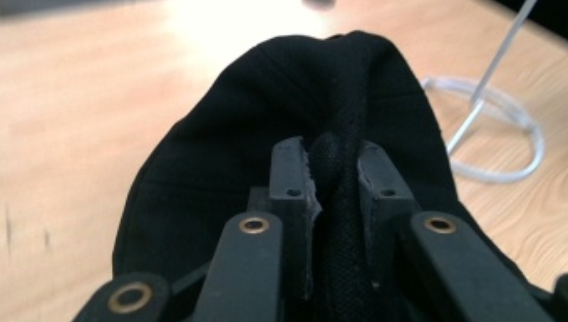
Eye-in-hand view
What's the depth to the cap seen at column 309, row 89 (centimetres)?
It's roughly 13.9 centimetres from the lens.

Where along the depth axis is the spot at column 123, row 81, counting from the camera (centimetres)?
35.0 centimetres from the camera.

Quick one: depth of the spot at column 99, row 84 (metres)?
I'd estimate 0.343 metres.

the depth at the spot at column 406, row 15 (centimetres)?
The depth is 49.6 centimetres.

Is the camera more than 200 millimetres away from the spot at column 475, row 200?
yes

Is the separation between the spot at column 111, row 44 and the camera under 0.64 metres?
yes

